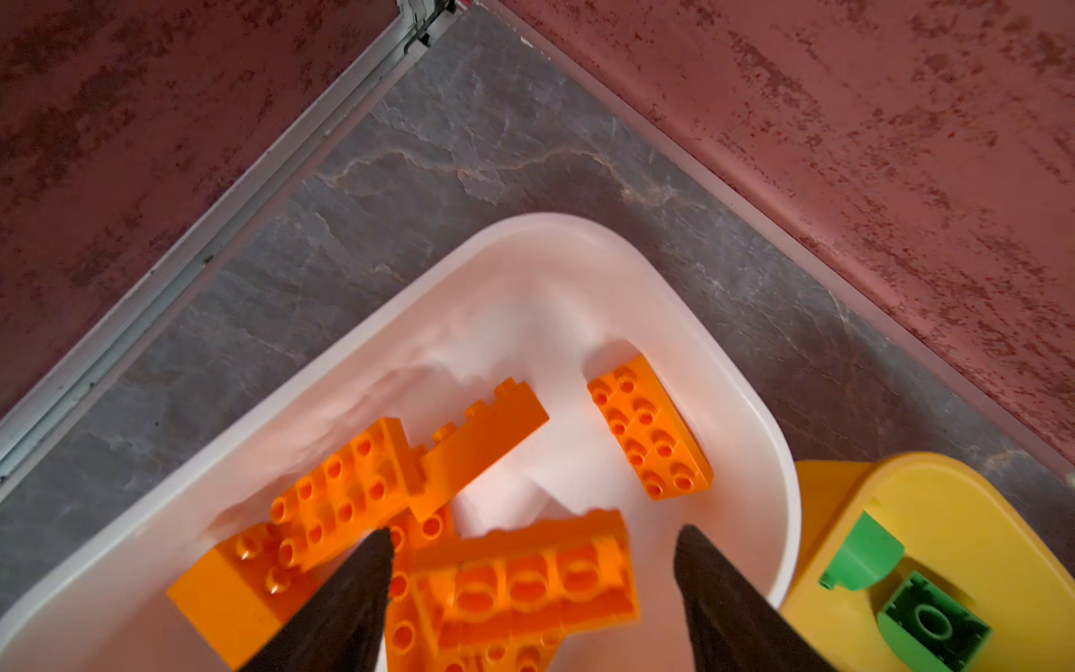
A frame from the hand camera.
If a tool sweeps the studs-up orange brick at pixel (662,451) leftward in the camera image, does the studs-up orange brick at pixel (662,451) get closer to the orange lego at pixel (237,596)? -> Yes.
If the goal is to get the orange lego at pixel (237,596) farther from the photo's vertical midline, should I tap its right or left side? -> Right.
